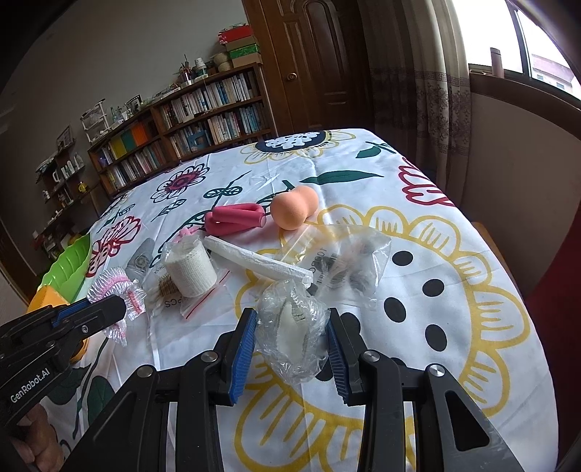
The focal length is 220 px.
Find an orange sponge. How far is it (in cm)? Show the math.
Location: (294, 211)
Edge pixels: (273, 219), (318, 196)
Span in pixels = sqrt((318 - 273)**2 + (219 - 196)**2) = 51 px
Actual span ~ 5.3 cm
Depth = focal length * actual span / span in pixels = 220 * 5.3 / 51 = 22.9 cm
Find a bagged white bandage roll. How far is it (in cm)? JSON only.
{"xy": [191, 269], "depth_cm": 16.4}
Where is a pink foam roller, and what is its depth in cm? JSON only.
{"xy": [234, 220], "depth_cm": 22.9}
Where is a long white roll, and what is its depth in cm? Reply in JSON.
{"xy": [254, 260], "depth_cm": 18.7}
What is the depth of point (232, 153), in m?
0.464
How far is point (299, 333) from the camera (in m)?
0.107
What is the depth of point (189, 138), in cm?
138.9
